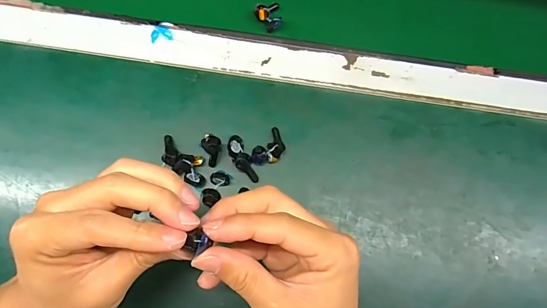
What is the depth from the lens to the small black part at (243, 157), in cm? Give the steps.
Opposite edges: (233, 135), (254, 183)
Actual size across the line of sight: about 4.9 cm
Apparent size = sqrt((254 - 233)^2 + (183 - 135)^2) = 52 px
Focal length: about 380 px
Distance = focal length * actual size / apparent size = 380 * 4.9 / 52 = 35.8 cm
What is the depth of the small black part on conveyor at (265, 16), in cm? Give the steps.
Opposite edges: (270, 4), (270, 33)
Actual size across the line of sight: about 2.9 cm
Apparent size = 33 - 4 = 29 px
Distance = focal length * actual size / apparent size = 380 * 2.9 / 29 = 38.0 cm
